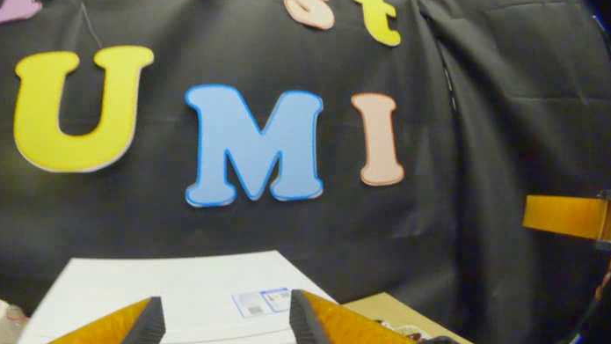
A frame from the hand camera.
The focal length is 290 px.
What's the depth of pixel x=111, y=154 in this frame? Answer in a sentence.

The camera is 47.6 centimeters from pixel x=111, y=154.

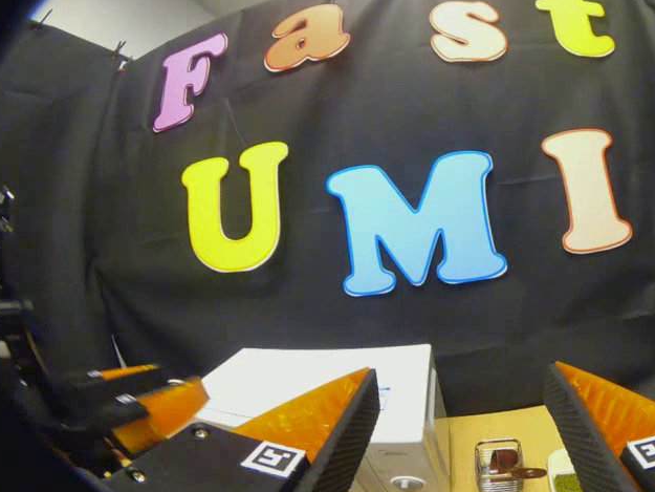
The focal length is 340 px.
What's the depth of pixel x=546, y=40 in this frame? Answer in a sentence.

The camera is 51.6 centimeters from pixel x=546, y=40.

